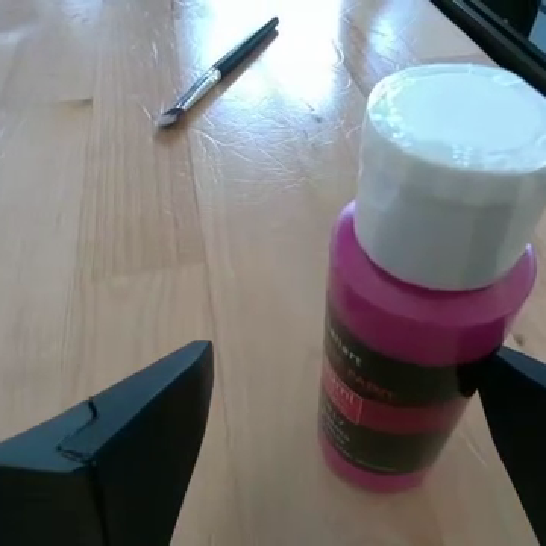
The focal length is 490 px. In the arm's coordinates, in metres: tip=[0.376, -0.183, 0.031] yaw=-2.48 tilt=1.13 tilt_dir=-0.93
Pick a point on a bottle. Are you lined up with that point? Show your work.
Bottle: at (431, 273)
Spot straight below the gripper: (344, 363)
Gap right in the image: about 0.008 m
Gap up in the image: about -0.015 m (as if seen from straight overhead; perspective puts the point's pixel above the landing spot)
Image right, in the arm's axes = (cos(yaw), sin(yaw)) = (cos(-2.48), sin(-2.48)) = (-0.789, -0.614)
Image up, in the arm's axes = (-sin(yaw), cos(yaw)) = (0.614, -0.789)
Move = gap right * image right + gap up * image up = 0.008 * (-0.789, -0.614) + (-0.015) * (0.614, -0.789) = (-0.016, 0.007) m
Target = tip + move = (0.376, -0.183) + (-0.016, 0.007) = (0.360, -0.176) m
Distance to move = sqrt((-0.016)^2 + 0.007^2) = 0.017 m
Lined up (within 0.02 m)? 0.017 < 0.02, so yes
